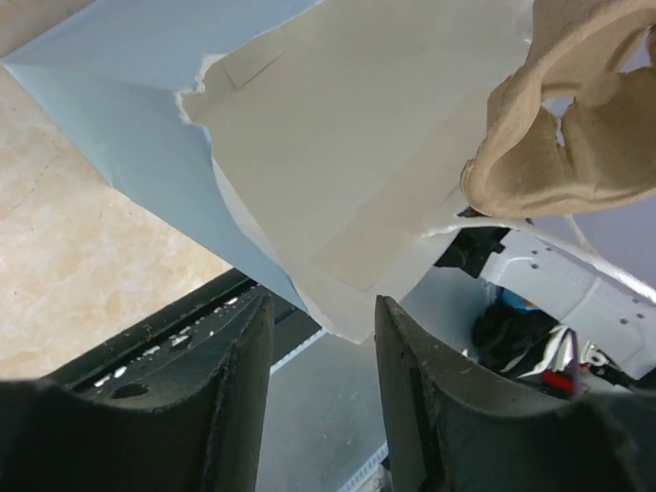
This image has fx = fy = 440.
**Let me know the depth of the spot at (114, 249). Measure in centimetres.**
36.8 centimetres

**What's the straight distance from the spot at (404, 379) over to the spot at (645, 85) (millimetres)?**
160 millimetres

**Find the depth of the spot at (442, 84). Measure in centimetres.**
29.7 centimetres

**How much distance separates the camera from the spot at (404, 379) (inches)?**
3.6 inches

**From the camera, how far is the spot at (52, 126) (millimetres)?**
309 millimetres

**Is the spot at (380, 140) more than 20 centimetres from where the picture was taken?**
yep

